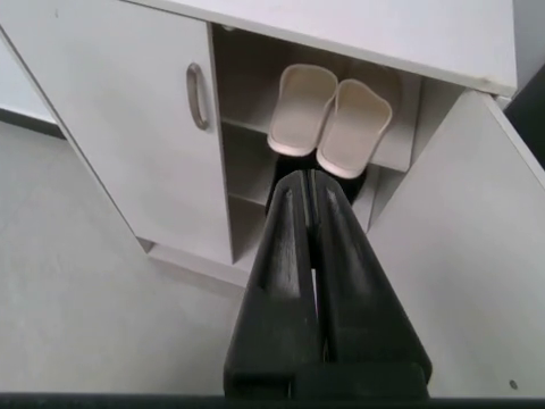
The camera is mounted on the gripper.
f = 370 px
Prompt: Work out how far the spot at pixel column 413, row 100 is from the camera's viewpoint. Give it in inches.
Response: 23.8 in.

Prompt: Quick one: the spot at pixel column 242, row 156 nearer the lens than the spot at pixel column 23, row 240? Answer yes or no.
Response: Yes.

Prompt: hey which is further back, the spot at pixel column 268, row 113 or the spot at pixel column 8, row 264
Response: The spot at pixel column 8, row 264.

Prompt: What's the camera depth reading for the spot at pixel column 26, row 218 (inches)?
Response: 43.2 in.

Prompt: Range to the spot at pixel column 211, row 361 (inches)?
Response: 35.7 in.

Prompt: How far does the spot at pixel column 8, row 264 sit from the spot at pixel column 242, row 156 (inches)?
Response: 29.3 in.

